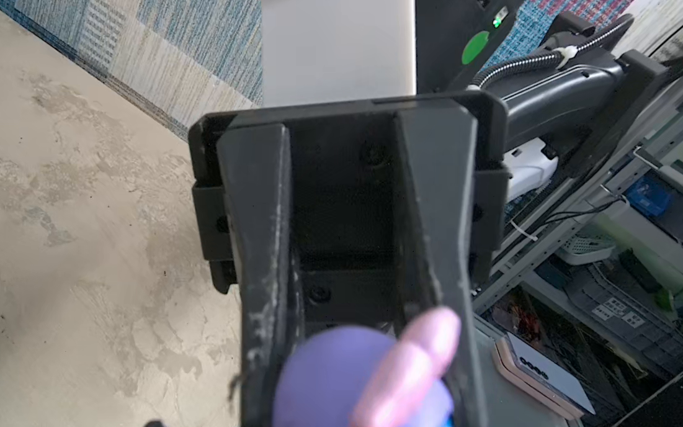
**Question:** Could you estimate how far the spot at x=395, y=81 is from the camera?
1. 5.1 inches
2. 10.9 inches
**Answer:** 1. 5.1 inches

**Question:** Could you estimate how far the spot at x=193, y=14 is from the camera?
1. 25.5 inches
2. 53.6 inches
3. 112.8 inches
**Answer:** 1. 25.5 inches

**Question:** Could you estimate how far the spot at x=23, y=216 is from the camera?
1. 8.2 inches
2. 15.3 inches
**Answer:** 2. 15.3 inches

